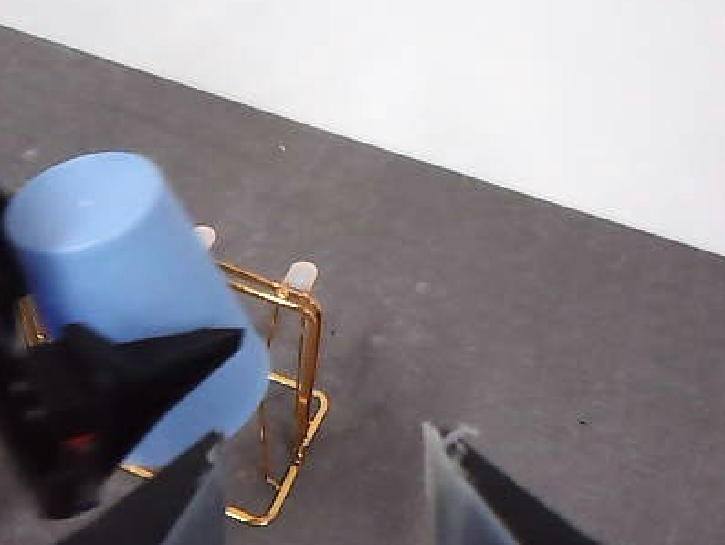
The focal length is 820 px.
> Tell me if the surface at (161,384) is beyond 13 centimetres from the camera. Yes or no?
yes
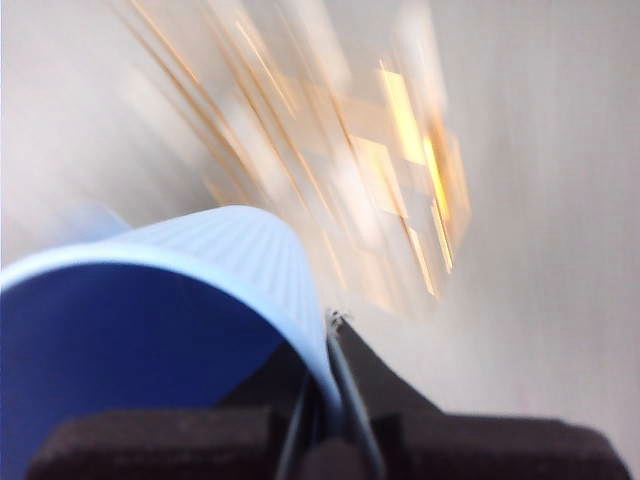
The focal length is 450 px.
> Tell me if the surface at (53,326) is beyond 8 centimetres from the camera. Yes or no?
yes
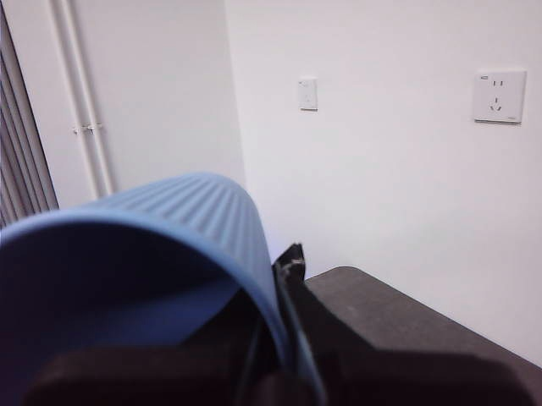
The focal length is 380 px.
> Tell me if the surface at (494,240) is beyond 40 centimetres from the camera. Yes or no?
yes
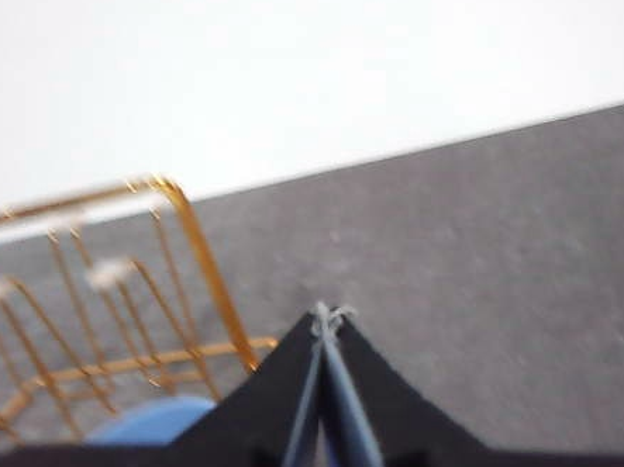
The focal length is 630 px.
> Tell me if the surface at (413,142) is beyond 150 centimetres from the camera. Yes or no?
no
